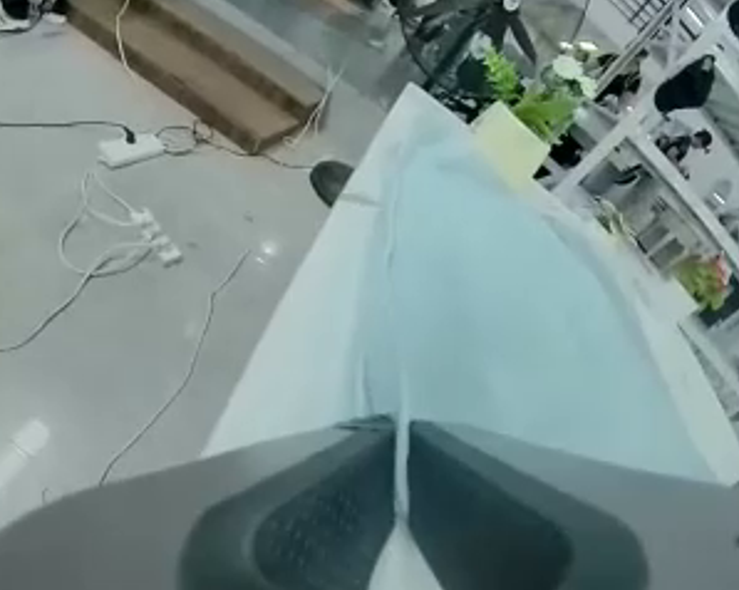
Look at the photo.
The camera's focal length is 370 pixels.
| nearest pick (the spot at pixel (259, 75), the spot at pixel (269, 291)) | the spot at pixel (269, 291) |
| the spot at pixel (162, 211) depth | 105.6 cm |
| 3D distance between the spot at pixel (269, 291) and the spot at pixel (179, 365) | 36.2 cm |
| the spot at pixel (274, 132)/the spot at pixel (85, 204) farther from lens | the spot at pixel (274, 132) |
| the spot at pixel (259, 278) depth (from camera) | 114.2 cm |
